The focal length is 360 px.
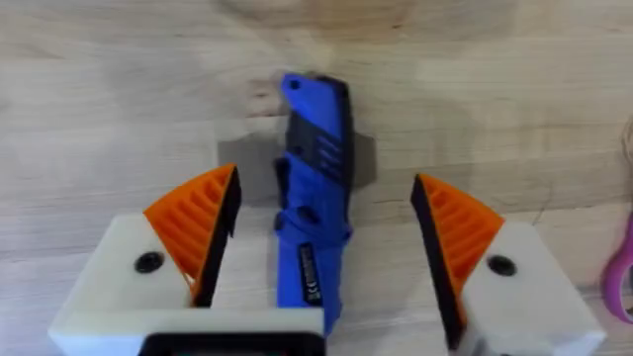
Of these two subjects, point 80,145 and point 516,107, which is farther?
point 516,107

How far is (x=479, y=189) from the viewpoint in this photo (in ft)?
0.973

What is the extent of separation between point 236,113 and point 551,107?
0.247 meters

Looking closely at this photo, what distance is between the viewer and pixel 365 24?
0.261 metres

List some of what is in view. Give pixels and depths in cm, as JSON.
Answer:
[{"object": "screwdriver", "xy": [316, 218], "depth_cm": 24.6}]

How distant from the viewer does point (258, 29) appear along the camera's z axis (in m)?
0.255

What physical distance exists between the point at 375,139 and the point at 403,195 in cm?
5.1

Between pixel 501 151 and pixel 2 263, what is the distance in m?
0.393

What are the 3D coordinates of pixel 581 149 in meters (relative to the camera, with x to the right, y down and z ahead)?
(0.215, -0.019, 0.298)

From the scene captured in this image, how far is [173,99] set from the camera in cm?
25.8

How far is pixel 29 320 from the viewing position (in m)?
0.280

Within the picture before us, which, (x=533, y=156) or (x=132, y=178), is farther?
(x=533, y=156)

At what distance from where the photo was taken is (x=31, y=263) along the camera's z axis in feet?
0.890

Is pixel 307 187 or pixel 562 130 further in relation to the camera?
pixel 562 130

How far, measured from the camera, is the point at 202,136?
266 millimetres

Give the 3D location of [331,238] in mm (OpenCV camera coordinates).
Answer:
(8, 46, 251)

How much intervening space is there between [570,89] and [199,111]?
0.288 meters

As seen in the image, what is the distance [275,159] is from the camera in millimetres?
275
